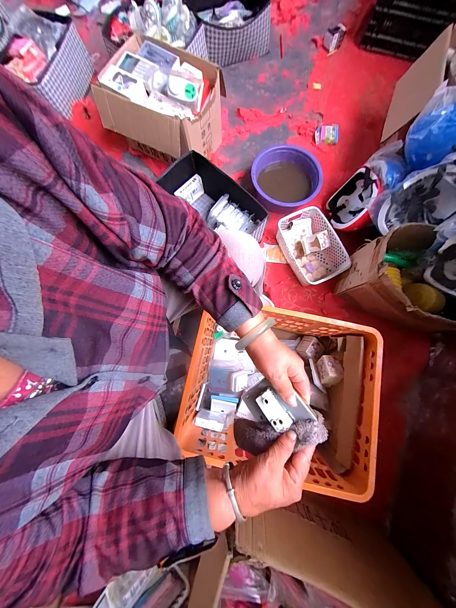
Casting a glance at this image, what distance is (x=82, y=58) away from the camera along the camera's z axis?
3.435ft

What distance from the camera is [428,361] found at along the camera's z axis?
2.493 ft

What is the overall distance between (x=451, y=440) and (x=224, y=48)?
6.718 ft

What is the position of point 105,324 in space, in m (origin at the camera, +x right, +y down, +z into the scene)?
(-0.137, 0.023, 0.224)

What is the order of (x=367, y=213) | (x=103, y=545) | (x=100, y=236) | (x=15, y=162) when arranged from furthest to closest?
(x=367, y=213) → (x=103, y=545) → (x=100, y=236) → (x=15, y=162)

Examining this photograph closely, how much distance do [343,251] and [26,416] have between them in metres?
0.932

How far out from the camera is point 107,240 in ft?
0.635

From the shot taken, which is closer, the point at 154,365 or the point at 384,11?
the point at 154,365

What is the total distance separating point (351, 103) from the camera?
103.2 cm

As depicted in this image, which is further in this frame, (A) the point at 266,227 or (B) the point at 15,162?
(A) the point at 266,227

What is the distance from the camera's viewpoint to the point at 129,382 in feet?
0.852

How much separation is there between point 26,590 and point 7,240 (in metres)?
0.319

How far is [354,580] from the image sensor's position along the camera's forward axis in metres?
0.440

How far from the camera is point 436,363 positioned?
28.16 inches

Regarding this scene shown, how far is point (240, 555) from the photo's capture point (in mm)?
424

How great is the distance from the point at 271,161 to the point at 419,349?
3.215 ft

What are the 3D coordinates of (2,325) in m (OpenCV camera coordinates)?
(-0.139, 0.013, 0.124)

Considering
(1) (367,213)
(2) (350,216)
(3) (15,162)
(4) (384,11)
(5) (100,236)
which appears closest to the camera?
(3) (15,162)

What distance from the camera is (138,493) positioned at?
10.05 inches

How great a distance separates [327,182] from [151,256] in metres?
1.014

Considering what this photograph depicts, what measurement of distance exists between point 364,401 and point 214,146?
47.25 inches

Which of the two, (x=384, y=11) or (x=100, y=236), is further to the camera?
(x=384, y=11)

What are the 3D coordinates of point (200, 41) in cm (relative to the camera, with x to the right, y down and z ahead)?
(-13.7, -130.1, 99.2)
